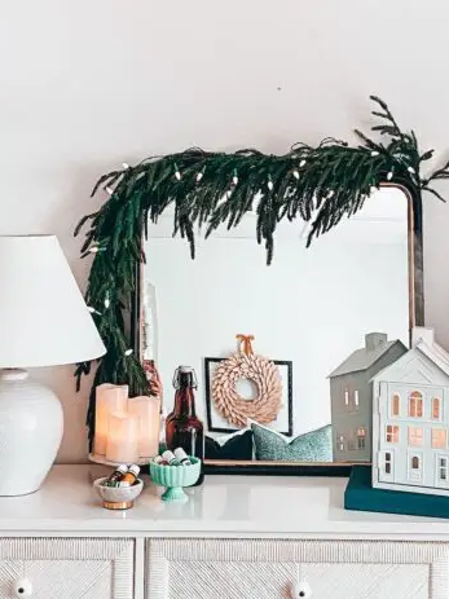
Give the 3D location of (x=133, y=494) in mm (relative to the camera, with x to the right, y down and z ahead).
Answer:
(-179, 385, 2108)

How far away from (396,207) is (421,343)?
380 millimetres

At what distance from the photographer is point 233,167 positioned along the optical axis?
7.71 ft

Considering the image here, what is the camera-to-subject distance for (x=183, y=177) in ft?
7.72

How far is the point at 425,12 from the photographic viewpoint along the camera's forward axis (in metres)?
2.38

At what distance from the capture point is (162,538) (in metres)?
2.06

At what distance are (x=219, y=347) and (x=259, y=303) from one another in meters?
0.13

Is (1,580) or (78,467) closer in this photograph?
(1,580)

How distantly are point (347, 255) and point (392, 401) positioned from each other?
0.38 meters

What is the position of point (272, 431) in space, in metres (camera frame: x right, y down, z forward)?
(0.11, 0.30, 2.39)

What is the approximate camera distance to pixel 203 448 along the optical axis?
2386 millimetres

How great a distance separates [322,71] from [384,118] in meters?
0.18

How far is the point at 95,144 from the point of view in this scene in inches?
94.8

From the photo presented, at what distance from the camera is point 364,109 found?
2.40 meters

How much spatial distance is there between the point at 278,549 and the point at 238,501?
17cm

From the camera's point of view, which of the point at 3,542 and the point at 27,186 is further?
the point at 27,186

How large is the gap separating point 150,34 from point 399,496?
1.14m

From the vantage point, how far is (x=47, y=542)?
6.73 ft

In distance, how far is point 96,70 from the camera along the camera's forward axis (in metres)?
2.39

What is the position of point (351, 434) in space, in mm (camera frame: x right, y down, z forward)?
(283, 300, 2380)

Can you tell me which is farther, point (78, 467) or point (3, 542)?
point (78, 467)
